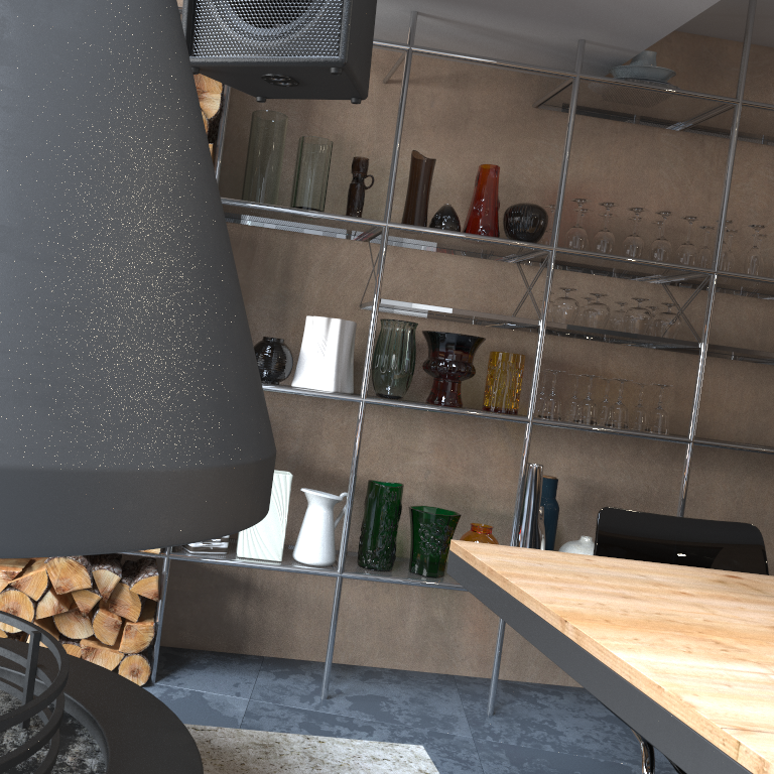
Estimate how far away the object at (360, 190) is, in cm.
297.7
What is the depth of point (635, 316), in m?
3.010
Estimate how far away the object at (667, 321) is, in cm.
308.8
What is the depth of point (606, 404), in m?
3.180
